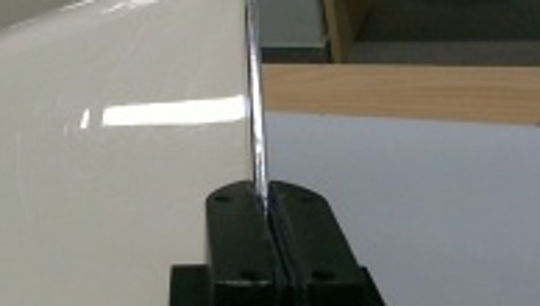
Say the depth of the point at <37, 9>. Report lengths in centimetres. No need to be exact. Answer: 21
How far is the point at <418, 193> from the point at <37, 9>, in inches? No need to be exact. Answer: 9
